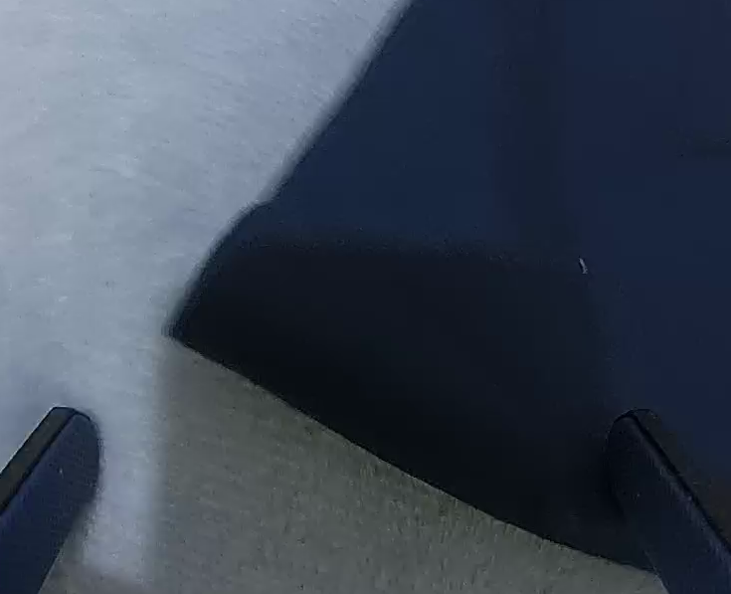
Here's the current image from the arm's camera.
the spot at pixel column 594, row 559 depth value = 5.3 inches.
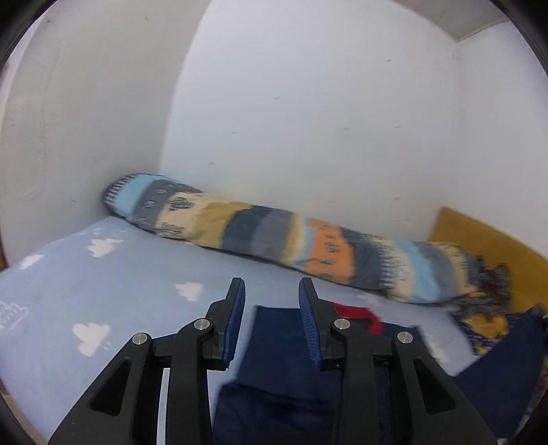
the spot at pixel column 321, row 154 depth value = 47.1 inches.
